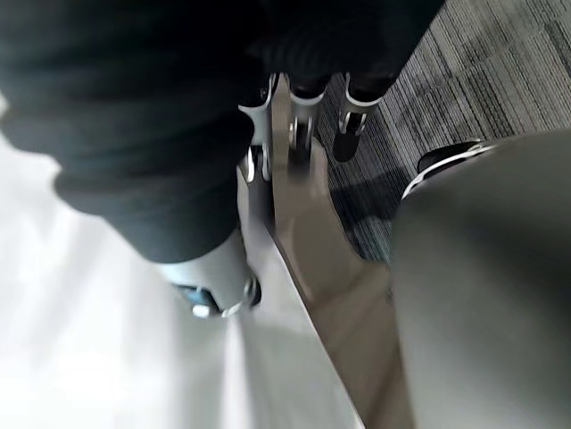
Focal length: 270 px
* **the spot at (x=299, y=103) camera range:** 14 centimeters
* **spatial distance the spot at (x=549, y=310) to the spot at (x=455, y=358):** 4 centimeters
* **more distant: the spot at (x=467, y=33) or the spot at (x=379, y=51):** the spot at (x=467, y=33)
* **estimated 3D distance, the spot at (x=299, y=103) to the spot at (x=469, y=358):** 14 centimeters
* **the spot at (x=469, y=358) depth (from camera):** 11 centimeters
* **farther from viewpoint the spot at (x=129, y=204) vs the spot at (x=455, y=358):** the spot at (x=455, y=358)
* **camera range to the spot at (x=549, y=310):** 9 centimeters
